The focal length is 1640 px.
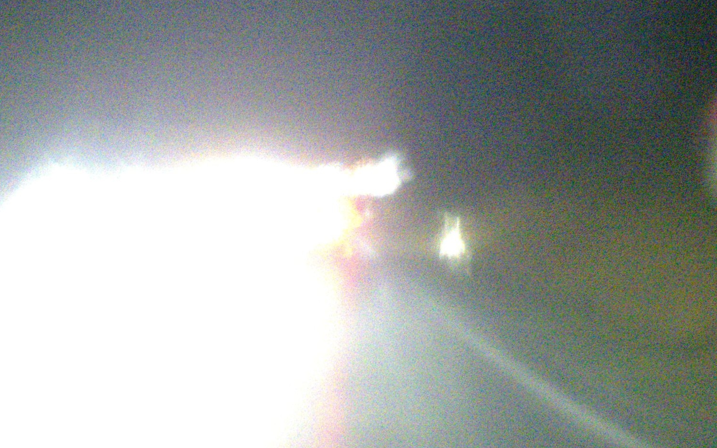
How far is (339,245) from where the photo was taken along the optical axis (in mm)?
31725

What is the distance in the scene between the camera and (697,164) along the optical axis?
45.2 ft

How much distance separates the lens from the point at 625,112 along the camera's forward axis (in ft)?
45.5

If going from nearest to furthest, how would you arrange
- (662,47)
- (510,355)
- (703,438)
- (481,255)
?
(703,438) → (662,47) → (510,355) → (481,255)

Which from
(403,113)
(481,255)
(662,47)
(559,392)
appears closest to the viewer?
(559,392)

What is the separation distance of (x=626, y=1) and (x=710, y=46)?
79 cm

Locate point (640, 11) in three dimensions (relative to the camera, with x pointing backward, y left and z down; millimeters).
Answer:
(-13851, -2368, -1775)

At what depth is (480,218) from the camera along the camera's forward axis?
3011 cm

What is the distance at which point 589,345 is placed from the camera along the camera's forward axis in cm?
1697

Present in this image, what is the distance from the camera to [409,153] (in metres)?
77.1

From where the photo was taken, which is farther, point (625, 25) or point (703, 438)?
point (625, 25)

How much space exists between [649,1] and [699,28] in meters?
0.47

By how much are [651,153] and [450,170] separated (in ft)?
207

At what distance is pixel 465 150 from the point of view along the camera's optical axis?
77.2 meters

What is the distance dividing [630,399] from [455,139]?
211 feet

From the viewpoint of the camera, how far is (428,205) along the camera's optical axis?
254ft

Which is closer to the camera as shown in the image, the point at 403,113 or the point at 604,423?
the point at 604,423

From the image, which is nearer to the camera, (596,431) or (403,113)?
(596,431)

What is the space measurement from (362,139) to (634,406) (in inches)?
2557

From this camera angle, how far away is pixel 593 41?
13898 mm

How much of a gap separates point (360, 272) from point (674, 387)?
60.9ft

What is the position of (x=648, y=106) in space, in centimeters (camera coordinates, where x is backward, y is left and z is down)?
(-1389, -244, -99)

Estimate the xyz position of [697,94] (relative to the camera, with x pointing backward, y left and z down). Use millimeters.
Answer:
(-13974, -2876, -1093)
